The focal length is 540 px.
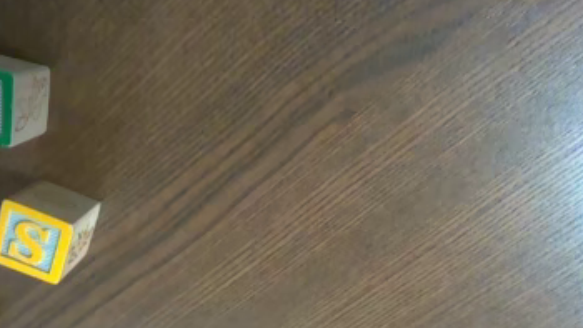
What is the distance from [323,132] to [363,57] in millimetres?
36

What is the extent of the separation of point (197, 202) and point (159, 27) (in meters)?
0.08

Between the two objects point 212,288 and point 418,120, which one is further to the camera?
point 212,288

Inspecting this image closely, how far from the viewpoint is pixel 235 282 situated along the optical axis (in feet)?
0.85

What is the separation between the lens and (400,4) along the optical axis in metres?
0.23

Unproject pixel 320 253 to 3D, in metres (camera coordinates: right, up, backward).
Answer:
(0.014, -0.043, -0.254)

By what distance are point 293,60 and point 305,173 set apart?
0.05m

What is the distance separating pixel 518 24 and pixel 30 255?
0.23 metres

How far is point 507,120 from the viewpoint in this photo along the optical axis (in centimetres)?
23.4

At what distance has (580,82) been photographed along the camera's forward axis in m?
0.23

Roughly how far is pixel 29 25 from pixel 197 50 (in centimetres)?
7.2

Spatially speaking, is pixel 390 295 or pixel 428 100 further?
pixel 390 295

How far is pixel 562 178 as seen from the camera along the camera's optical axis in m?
0.24

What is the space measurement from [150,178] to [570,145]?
0.19 meters

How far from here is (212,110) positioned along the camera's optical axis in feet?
0.79

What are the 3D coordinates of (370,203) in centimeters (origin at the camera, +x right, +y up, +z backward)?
(3.6, -1.9, -24.6)

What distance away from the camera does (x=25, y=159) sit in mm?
250

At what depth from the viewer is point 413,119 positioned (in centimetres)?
23.5

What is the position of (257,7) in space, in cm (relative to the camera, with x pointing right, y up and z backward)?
(-1.4, 6.4, -22.8)

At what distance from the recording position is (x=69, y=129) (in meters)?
0.24
